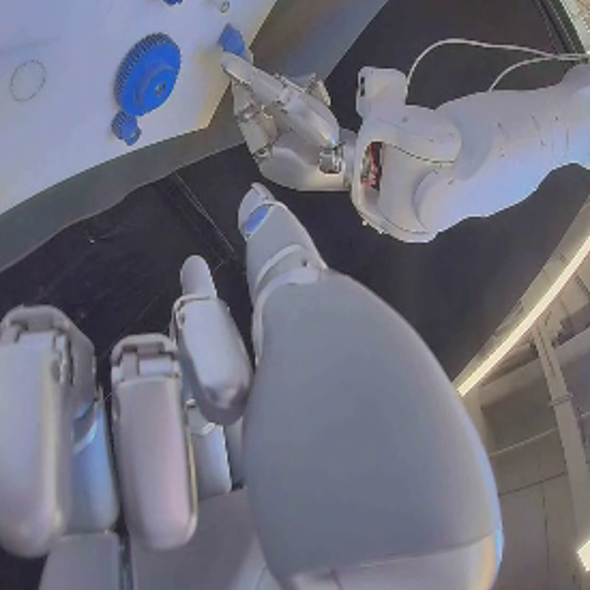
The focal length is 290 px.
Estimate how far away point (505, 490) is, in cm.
206.8
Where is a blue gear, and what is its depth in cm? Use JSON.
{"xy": [149, 74], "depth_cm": 17.7}
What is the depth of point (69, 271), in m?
0.610
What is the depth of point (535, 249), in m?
0.888
